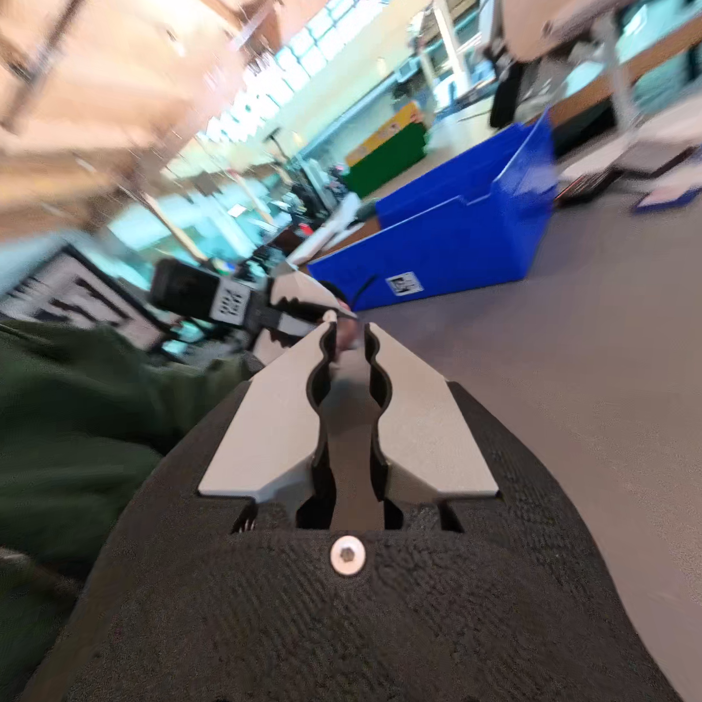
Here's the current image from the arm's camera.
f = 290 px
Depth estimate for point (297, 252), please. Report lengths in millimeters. 681 millimetres
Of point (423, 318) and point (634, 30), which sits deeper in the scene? point (634, 30)
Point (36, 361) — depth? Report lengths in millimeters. 256 millimetres
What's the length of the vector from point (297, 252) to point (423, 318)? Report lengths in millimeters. 441 millimetres
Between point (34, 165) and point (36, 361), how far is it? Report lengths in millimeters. 6019 millimetres
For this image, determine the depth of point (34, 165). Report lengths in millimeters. 3979 millimetres
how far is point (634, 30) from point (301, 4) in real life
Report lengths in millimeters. 6089 millimetres
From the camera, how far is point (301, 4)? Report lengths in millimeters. 4353 millimetres
